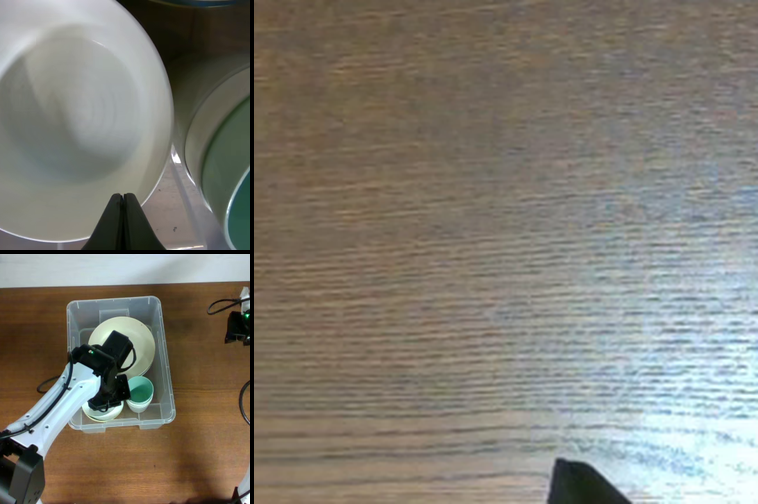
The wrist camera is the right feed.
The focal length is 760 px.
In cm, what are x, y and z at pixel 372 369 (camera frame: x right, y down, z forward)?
(-4.1, 3.6, 23.2)

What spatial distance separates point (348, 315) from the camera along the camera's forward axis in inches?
8.80

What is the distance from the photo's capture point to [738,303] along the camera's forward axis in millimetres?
234

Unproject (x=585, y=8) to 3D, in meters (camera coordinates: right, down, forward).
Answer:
(0.019, -0.061, 0.196)

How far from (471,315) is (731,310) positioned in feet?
0.239

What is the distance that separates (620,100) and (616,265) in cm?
4.7

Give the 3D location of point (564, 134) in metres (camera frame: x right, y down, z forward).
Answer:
(0.014, -0.031, 0.209)

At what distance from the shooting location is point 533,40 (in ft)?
0.650

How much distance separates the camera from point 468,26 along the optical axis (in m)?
0.195

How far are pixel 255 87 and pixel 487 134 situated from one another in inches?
2.50

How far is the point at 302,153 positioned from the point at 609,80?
0.083 metres

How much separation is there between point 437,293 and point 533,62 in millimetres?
71

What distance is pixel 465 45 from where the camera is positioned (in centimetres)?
19.6

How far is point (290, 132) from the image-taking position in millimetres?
200

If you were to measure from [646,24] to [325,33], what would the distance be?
81mm

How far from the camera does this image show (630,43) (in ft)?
0.660

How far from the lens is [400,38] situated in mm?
194

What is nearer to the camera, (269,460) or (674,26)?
(674,26)

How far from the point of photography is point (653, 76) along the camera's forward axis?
205 millimetres
